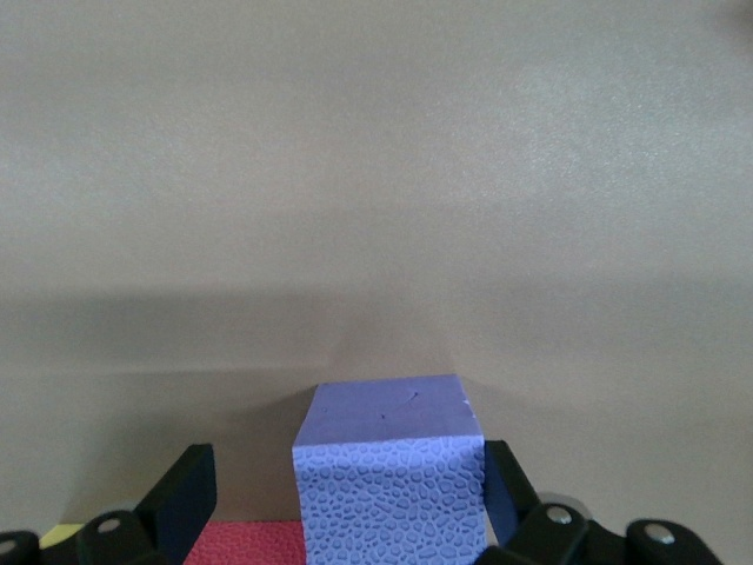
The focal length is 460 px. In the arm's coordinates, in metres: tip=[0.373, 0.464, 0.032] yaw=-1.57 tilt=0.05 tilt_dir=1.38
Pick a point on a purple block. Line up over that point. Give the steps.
Purple block: pixel (388, 465)
Going straight down, the gripper lands at: (349, 450)
Gap right in the picture ≈ 0.015 m
Gap up in the picture ≈ 0.008 m, after correcting for the viewing angle (in raw pixels, the point is below the landing spot)
Picture right, in the arm's axes = (cos(yaw), sin(yaw)) = (cos(-1.57), sin(-1.57)) = (0.001, -1.000)
Picture up, in the arm's axes = (-sin(yaw), cos(yaw)) = (1.000, 0.001)
Move = gap right × picture right + gap up × picture up = 0.015 × (0.001, -1.000) + 0.008 × (1.000, 0.001) = (0.008, -0.015) m
Goal = tip + move = (0.373, 0.464) + (0.008, -0.015) = (0.381, 0.449) m
Length of the move = √(0.008² + (-0.015)²) = 0.017 m
Lined up before moving (within 0.02 m)? 0.017 < 0.02, so yes
